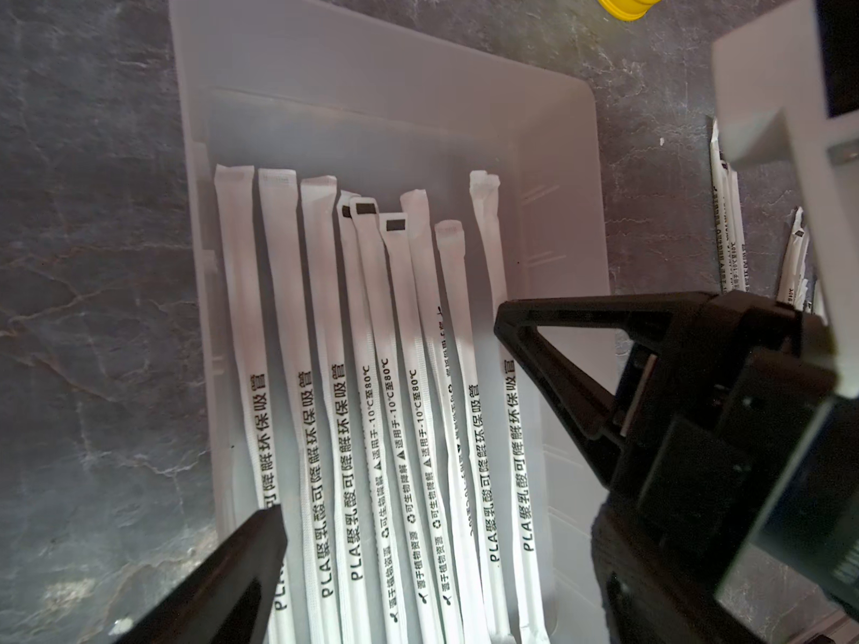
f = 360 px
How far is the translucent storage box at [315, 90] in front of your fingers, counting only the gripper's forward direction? approximately 0.128 m
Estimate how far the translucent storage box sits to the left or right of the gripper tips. left by 0.054 m
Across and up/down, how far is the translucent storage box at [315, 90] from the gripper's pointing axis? left by 0.054 m, up by 0.101 m
